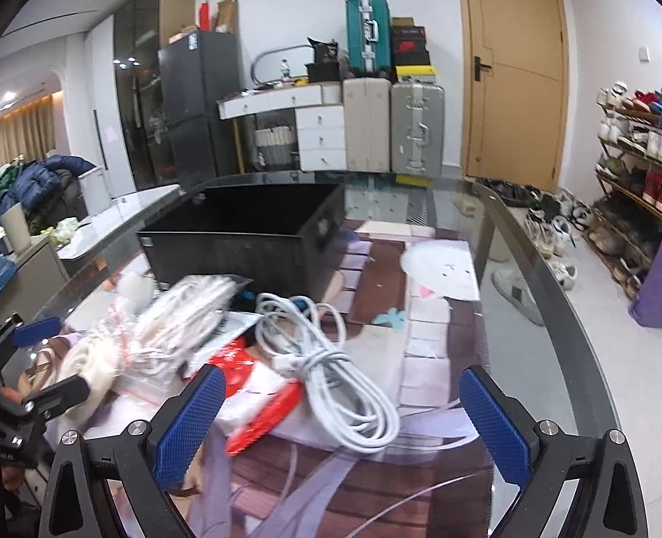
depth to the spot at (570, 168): 160.9 centimetres
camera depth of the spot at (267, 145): 202.7 centimetres
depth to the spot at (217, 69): 178.1 centimetres
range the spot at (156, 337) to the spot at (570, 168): 270.7 centimetres
